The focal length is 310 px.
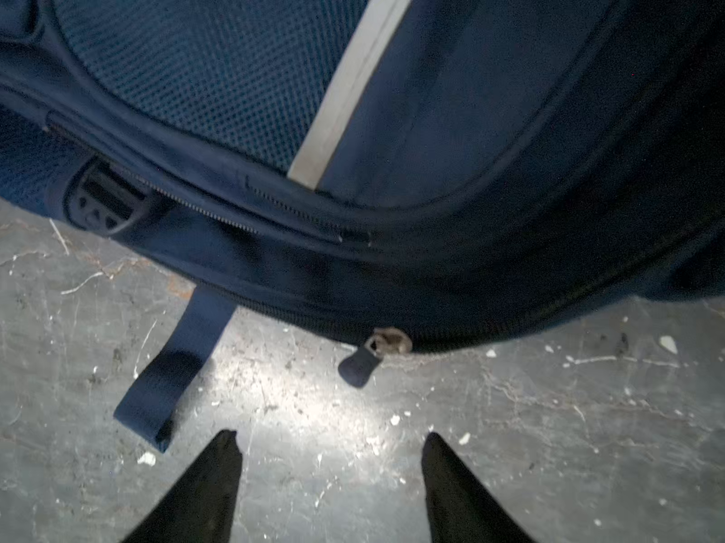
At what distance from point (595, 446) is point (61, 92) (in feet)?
0.891

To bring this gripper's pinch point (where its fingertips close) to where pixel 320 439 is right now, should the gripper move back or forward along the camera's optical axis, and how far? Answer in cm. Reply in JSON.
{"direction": "forward", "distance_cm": 7.7}

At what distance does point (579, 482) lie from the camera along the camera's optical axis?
16.7 centimetres

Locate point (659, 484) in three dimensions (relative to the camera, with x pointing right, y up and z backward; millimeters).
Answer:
(143, -97, -165)

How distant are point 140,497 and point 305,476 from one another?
0.111 m

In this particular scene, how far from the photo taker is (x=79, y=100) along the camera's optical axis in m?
0.098

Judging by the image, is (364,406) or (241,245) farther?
(364,406)

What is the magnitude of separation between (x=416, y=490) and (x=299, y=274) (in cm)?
13.4

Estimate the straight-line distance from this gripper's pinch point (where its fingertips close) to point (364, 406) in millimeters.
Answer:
77

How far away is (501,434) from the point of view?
0.166m

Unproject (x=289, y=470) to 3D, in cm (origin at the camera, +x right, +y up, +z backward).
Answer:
(-4.3, -10.8, -17.3)

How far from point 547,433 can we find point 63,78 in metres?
0.253

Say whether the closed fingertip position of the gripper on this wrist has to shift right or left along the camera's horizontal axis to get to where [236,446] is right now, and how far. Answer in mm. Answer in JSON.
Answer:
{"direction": "left", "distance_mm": 26}

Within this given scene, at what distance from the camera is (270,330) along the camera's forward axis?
165 mm

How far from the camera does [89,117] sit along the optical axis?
9.9 cm

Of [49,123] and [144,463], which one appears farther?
[144,463]

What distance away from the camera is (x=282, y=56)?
8.8 cm

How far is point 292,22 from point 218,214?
2.60 inches

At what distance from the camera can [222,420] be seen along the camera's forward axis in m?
0.172

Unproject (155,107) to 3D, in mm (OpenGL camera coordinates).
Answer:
(-65, 49, -90)

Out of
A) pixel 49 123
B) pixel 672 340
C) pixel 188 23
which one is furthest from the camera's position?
pixel 672 340

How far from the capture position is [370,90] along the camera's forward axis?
0.290 feet

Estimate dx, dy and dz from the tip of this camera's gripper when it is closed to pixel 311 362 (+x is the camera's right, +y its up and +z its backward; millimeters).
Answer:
(-17, 3, -72)

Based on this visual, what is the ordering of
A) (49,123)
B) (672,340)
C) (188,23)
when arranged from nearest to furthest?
1. (188,23)
2. (49,123)
3. (672,340)

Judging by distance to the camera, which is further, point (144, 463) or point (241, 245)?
point (144, 463)

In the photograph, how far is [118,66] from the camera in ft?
0.289

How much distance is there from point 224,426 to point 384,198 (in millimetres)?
158
